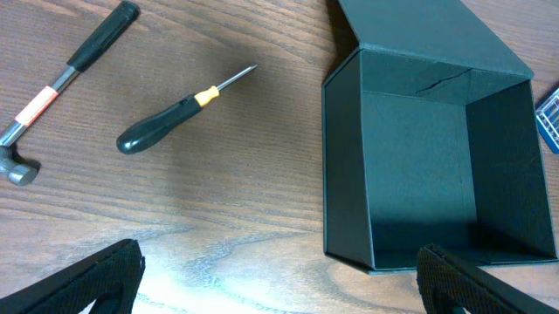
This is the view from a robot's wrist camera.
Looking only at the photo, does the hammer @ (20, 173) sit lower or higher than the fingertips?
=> higher
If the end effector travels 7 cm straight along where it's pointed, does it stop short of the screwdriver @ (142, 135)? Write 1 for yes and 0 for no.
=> 1
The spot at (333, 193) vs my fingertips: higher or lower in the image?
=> higher
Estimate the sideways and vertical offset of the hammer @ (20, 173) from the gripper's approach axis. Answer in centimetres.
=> 20.1 cm left and 3.4 cm down
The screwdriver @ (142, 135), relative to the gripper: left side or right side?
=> left
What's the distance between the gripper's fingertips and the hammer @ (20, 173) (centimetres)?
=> 23.5 cm
